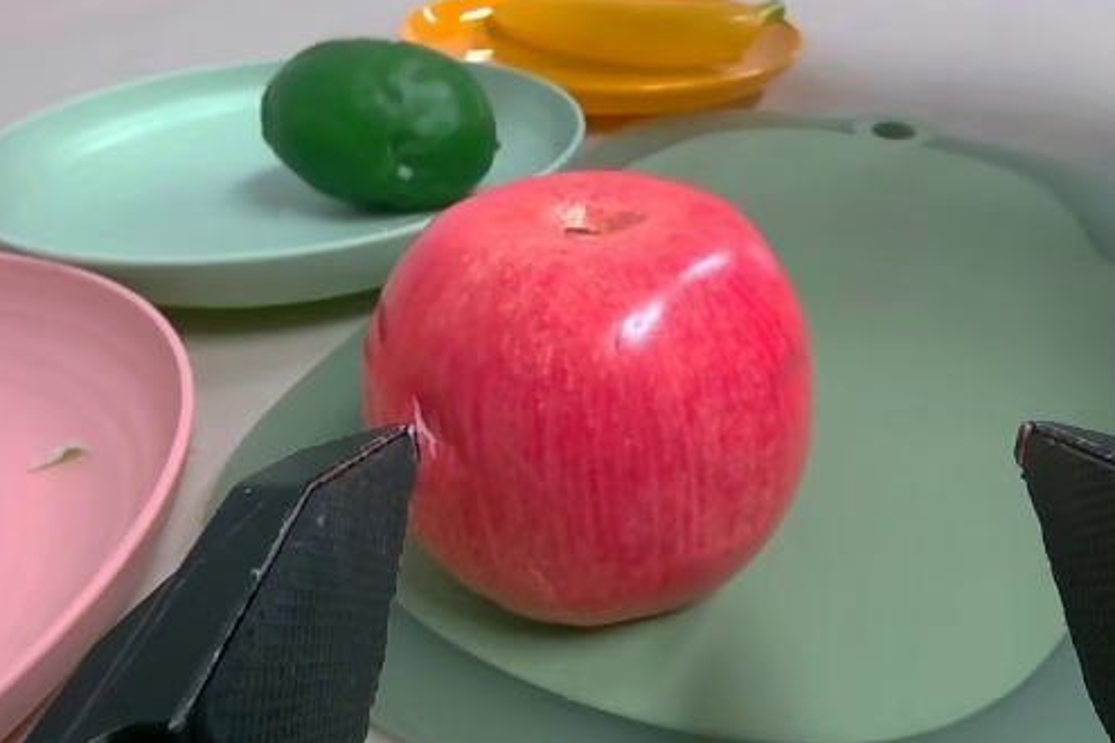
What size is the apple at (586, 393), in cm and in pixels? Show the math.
Real size ≈ 7.9 cm
Edge pixels: (586, 172), (586, 624)
Size in pixels = 624 - 172 = 452 px
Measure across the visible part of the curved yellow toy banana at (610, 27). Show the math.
Real size ≈ 14.3 cm
Edge pixels: (489, 19), (757, 38)
Size in pixels = sqrt((757 - 489)^2 + (38 - 19)^2) = 269 px
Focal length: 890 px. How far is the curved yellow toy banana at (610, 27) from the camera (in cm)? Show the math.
Distance = focal length * real size / size in pixels = 890 * 14.3 / 269 = 47.3 cm
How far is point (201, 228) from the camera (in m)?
0.28
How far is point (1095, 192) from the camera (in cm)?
32.7
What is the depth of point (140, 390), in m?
0.20
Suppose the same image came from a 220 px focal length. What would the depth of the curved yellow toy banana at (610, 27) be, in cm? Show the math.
Distance = focal length * real size / size in pixels = 220 * 14.3 / 269 = 11.7 cm
